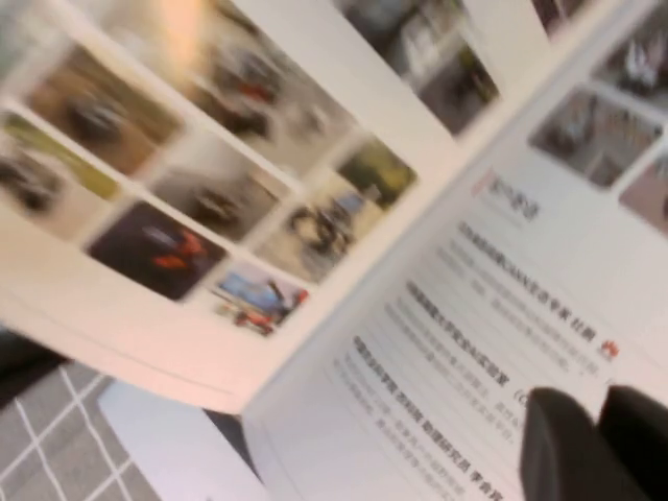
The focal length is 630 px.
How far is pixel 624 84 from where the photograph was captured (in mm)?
220

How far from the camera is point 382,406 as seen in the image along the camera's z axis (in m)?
0.238

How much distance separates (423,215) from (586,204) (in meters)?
0.061

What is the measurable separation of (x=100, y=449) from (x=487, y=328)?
0.734ft

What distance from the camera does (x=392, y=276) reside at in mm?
250

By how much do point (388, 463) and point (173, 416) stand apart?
121 mm

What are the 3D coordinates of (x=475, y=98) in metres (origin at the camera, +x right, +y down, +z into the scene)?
(0.055, -0.064, 0.245)

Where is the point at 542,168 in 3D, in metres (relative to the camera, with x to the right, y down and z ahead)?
(0.075, -0.034, 0.228)

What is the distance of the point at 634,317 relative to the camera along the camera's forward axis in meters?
0.204

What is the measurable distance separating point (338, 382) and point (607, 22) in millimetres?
168

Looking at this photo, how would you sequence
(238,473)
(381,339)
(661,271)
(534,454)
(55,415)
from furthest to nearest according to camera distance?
(55,415) → (238,473) → (381,339) → (661,271) → (534,454)

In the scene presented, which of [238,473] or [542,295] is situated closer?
[542,295]

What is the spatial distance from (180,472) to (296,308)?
105 mm

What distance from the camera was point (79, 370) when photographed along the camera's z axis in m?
0.355

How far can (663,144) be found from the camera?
0.682ft

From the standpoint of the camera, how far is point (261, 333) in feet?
0.869

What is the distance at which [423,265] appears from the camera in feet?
0.798

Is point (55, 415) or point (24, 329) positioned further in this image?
point (55, 415)

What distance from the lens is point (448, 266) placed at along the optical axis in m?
0.237

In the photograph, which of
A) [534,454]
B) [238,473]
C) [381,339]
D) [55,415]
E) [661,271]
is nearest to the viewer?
[534,454]

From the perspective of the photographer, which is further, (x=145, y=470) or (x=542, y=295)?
(x=145, y=470)

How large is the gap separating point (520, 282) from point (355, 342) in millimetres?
68

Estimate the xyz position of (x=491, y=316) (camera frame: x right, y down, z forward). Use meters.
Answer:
(0.056, 0.019, 0.225)
